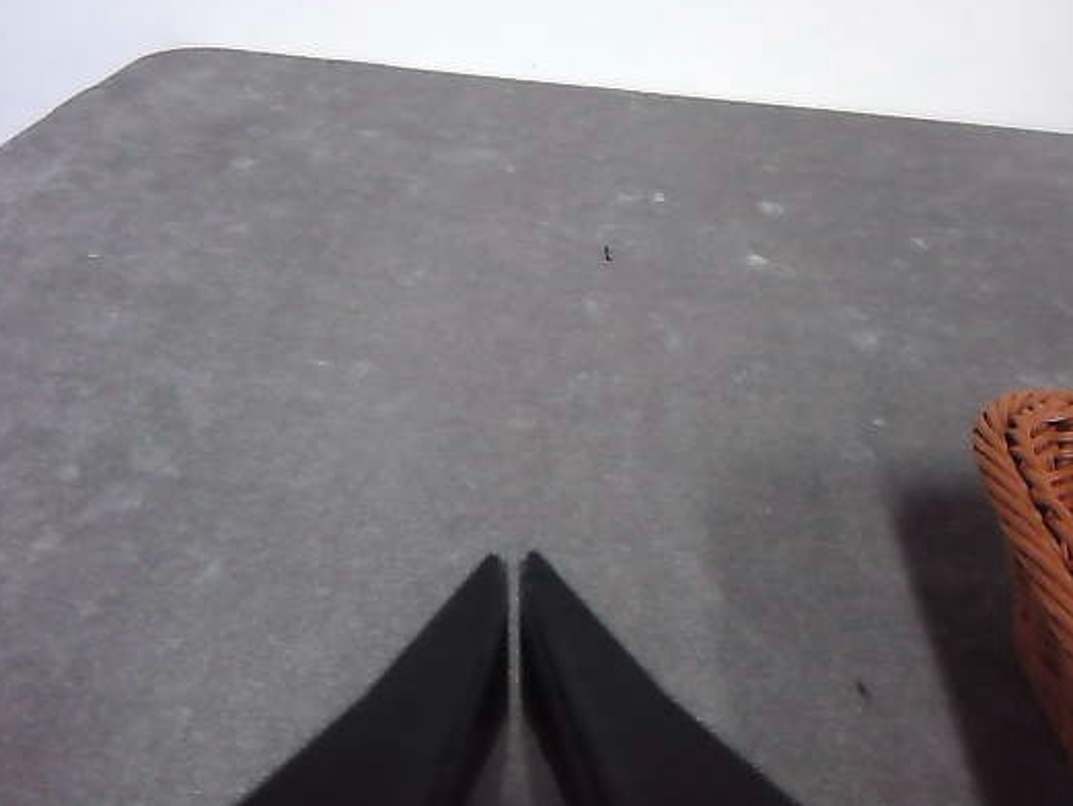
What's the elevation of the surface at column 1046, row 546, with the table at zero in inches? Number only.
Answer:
2.6
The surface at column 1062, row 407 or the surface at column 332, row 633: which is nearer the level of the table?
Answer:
surface at column 332, row 633
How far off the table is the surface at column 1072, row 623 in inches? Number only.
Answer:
2.5
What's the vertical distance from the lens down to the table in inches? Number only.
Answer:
8.4
